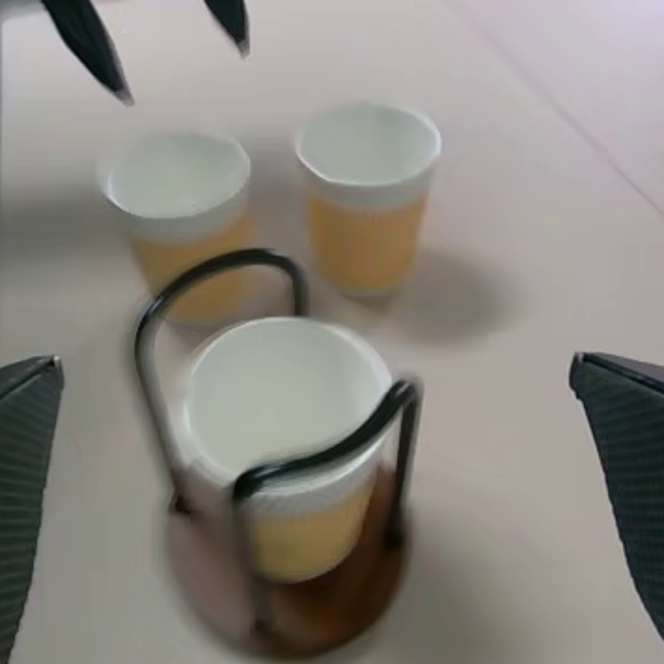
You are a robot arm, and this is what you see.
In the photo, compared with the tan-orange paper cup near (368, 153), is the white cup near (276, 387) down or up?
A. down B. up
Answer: A. down
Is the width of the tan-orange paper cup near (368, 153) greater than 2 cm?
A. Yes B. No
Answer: A. Yes
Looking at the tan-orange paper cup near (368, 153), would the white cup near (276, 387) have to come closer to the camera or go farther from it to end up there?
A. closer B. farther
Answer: B. farther
